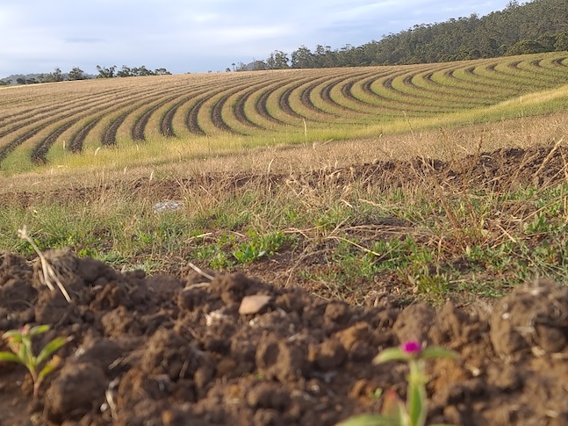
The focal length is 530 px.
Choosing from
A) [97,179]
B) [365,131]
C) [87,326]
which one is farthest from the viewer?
[365,131]

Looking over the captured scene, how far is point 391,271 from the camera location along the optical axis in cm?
344

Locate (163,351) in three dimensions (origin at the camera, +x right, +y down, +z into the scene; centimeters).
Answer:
(-37, 42, 161)

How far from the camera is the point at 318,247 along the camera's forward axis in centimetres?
399

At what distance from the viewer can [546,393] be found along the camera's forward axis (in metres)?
1.28

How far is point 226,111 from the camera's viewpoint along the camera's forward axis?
122ft

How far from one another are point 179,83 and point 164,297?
55.4 m

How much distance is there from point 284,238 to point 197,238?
82 cm

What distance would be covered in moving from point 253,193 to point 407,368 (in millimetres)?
4647

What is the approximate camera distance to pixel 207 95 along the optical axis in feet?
145

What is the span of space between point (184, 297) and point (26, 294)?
694mm

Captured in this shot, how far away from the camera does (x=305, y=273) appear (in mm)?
3510

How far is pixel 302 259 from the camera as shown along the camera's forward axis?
3.80 meters

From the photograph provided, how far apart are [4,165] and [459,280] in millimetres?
26409

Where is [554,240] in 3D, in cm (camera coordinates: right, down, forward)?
(180, 18, 348)

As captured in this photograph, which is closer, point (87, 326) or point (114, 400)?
point (114, 400)

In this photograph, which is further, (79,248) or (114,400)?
(79,248)

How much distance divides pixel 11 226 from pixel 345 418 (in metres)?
5.32

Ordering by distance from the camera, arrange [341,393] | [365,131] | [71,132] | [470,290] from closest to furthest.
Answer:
[341,393] → [470,290] → [365,131] → [71,132]

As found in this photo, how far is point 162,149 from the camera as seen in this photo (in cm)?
2141

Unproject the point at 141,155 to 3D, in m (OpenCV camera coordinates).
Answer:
(-5.56, -2.27, 20.63)

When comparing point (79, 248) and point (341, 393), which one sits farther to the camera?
point (79, 248)

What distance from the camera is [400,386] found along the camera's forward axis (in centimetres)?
145
